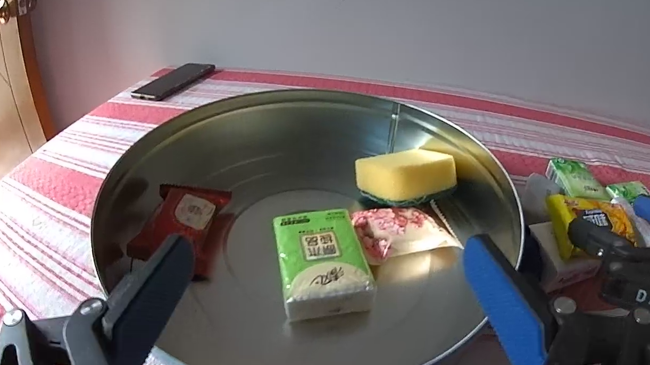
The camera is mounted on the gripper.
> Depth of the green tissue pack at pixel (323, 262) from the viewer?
6.9 inches
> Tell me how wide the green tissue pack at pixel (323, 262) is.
1.9 inches
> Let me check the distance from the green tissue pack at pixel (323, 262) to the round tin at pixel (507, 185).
4.9 inches
